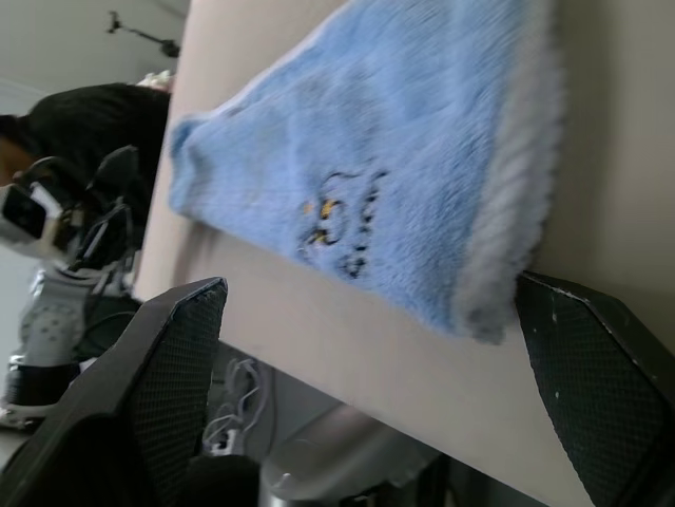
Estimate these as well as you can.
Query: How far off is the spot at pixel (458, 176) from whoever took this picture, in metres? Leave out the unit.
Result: 0.088
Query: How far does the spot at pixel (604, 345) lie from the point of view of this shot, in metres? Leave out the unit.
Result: 0.065
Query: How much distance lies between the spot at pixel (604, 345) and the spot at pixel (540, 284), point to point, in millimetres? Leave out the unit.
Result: 17
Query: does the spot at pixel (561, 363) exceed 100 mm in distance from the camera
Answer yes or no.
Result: no
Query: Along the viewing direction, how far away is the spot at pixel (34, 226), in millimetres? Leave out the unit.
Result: 337
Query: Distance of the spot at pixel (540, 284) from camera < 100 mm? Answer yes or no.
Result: yes
